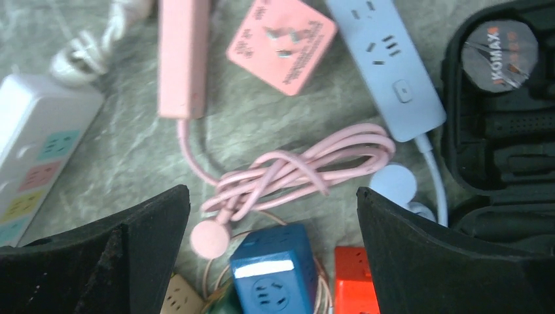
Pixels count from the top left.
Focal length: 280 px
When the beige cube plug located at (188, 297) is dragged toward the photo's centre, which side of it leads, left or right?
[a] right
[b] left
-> [a] right
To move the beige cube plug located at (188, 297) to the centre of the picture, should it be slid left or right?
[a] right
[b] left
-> [a] right
